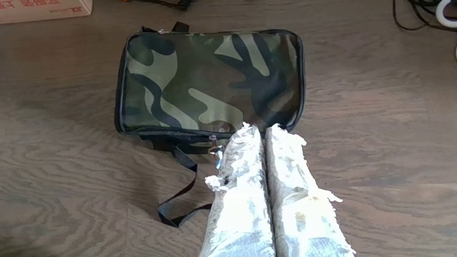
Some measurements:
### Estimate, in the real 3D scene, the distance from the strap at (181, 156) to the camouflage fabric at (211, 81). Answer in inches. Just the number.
5.5

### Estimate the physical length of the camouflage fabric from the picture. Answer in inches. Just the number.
11.9

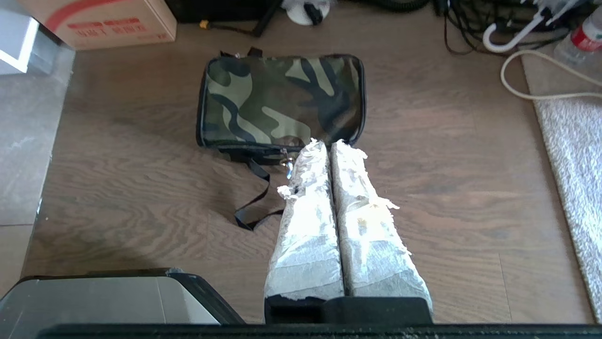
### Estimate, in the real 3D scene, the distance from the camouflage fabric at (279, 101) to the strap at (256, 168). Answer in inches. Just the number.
5.3

